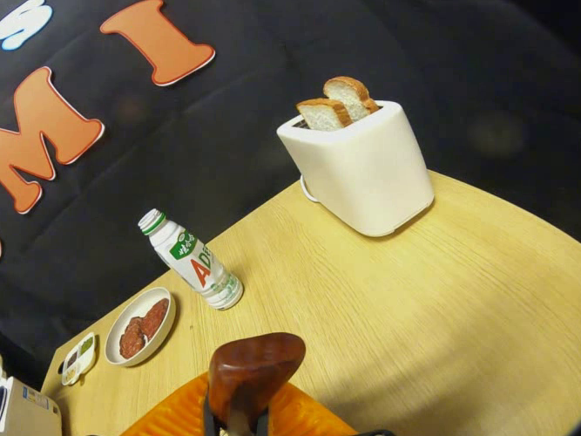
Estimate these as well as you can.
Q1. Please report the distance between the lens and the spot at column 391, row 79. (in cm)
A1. 62 centimetres

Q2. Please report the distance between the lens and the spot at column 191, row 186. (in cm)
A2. 64 centimetres

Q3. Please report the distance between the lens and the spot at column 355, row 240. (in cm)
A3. 39 centimetres

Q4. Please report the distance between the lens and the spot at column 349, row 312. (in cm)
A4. 29 centimetres

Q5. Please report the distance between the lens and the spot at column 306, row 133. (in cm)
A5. 33 centimetres

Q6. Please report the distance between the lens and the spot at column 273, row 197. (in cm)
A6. 66 centimetres

